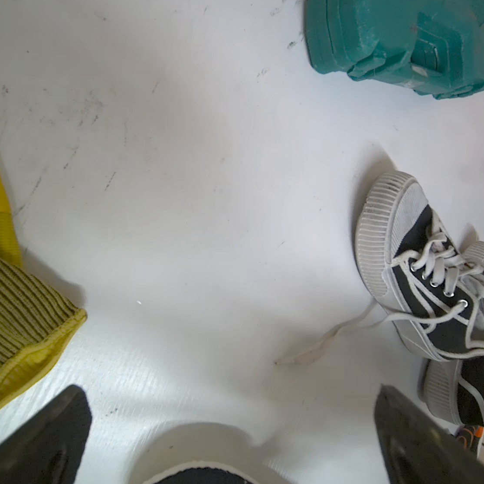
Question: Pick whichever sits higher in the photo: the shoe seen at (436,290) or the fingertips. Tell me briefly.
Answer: The shoe seen at (436,290) is higher in the photo.

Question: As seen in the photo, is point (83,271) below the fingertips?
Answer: No.

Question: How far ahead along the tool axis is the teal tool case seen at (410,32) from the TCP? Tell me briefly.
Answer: Around 7.7 inches forward.

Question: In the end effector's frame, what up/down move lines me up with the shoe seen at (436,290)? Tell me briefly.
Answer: You'd move 3.4 inches down.

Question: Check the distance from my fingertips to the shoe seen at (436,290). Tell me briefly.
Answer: I estimate 11.0 inches.

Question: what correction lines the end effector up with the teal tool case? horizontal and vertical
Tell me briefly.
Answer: 5.3 inches right and 4.7 inches up, then it's aligned.

